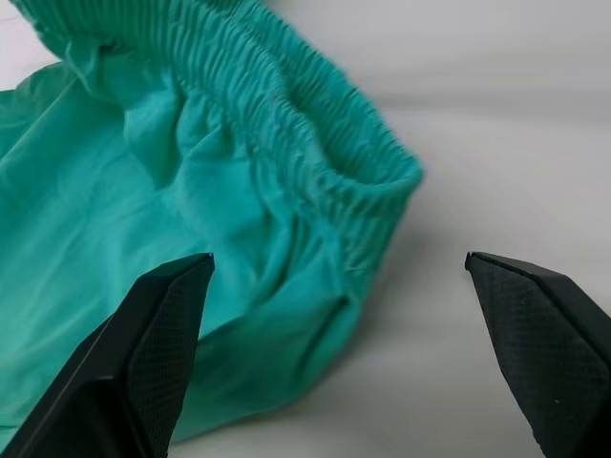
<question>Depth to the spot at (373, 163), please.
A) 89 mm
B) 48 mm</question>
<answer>A</answer>
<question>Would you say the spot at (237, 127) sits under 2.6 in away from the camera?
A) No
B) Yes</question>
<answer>A</answer>
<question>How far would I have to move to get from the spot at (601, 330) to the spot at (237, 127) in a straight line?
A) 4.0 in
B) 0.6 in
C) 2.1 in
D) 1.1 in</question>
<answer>A</answer>
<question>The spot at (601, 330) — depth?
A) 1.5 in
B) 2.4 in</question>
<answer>B</answer>
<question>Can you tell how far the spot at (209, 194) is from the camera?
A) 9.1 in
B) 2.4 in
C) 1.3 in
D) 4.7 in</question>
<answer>D</answer>
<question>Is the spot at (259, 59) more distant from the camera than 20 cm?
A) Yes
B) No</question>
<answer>B</answer>
